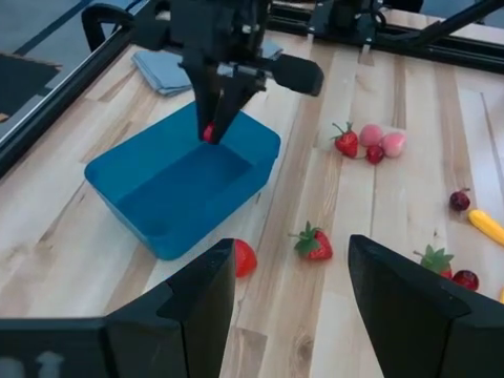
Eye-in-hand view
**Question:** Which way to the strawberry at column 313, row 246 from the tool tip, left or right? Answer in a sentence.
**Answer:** Horizontally, the strawberry at column 313, row 246 is offset from the gripper to the right.

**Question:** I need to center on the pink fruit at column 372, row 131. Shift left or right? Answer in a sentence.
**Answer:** To line up with the pink fruit at column 372, row 131, the gripper must shift right.

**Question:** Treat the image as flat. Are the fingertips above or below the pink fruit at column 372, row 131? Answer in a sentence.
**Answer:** In the image, the fingertips are below the pink fruit at column 372, row 131.

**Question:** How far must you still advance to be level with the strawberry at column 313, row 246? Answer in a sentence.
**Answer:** The approach-axis offset between the TCP and the strawberry at column 313, row 246 is 21.8 cm.

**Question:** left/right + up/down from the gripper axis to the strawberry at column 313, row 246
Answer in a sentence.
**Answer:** In the gripper frame, pointing the fingers straight at the strawberry at column 313, row 246 calls for a shift of 4.5 cm to the right and 11.9 cm down.

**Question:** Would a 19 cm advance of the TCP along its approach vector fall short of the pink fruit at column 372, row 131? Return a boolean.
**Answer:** true

